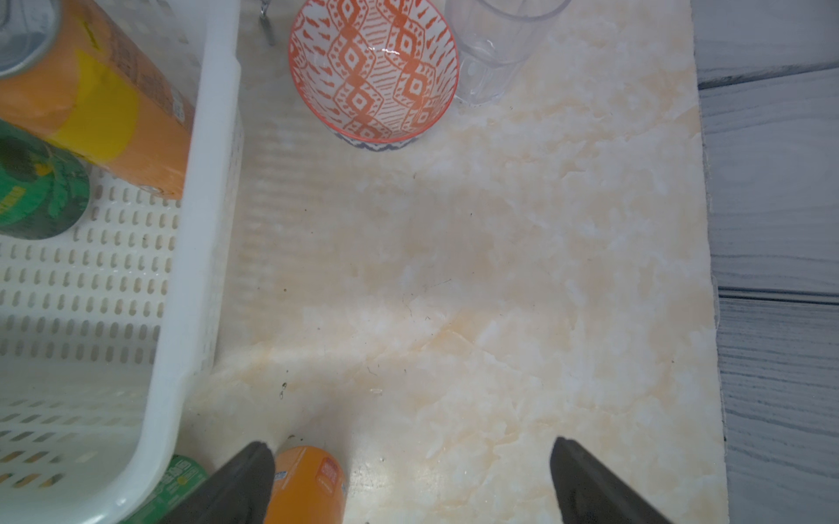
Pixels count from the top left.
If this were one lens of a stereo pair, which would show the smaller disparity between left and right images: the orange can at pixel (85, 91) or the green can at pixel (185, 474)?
The green can.

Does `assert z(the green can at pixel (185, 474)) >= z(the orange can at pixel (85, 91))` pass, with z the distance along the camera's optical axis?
Yes.

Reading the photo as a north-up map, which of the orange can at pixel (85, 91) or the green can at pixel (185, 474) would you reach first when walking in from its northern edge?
The orange can.

